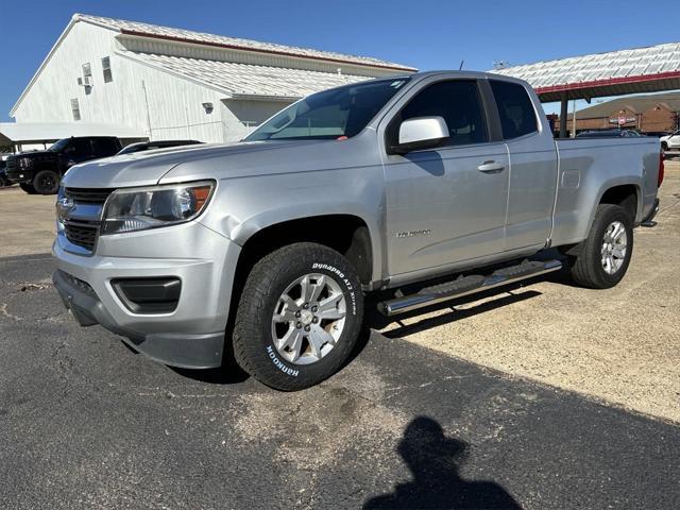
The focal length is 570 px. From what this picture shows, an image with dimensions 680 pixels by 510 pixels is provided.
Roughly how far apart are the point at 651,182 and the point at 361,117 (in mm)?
3531

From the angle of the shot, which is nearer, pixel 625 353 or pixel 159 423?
pixel 159 423

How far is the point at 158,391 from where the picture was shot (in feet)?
11.4

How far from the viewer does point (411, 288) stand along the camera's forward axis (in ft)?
15.7

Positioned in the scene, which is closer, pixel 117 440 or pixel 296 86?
pixel 117 440

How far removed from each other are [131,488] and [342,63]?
105 feet

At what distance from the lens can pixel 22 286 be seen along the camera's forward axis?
6.16 metres

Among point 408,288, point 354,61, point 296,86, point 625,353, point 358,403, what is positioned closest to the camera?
point 358,403

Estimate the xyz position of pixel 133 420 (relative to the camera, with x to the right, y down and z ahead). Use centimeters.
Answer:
(-114, 91, 314)

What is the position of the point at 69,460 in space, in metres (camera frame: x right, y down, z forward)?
(-1.32, 1.00, 2.76)

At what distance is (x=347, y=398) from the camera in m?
3.35

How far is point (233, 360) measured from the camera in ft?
12.8

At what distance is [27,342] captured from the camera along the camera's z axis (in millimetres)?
4395

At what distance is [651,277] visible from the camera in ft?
19.1

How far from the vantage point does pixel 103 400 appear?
3391mm

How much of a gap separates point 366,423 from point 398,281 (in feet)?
3.74

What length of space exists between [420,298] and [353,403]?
35.4 inches

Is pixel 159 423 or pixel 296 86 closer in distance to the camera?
pixel 159 423

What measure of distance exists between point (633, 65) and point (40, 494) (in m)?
26.5

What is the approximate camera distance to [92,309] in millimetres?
3141

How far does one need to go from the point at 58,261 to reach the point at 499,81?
359 centimetres

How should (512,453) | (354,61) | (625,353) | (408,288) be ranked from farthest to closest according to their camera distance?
1. (354,61)
2. (408,288)
3. (625,353)
4. (512,453)

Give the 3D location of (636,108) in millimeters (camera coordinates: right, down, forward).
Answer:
(37940, -18665, 72375)
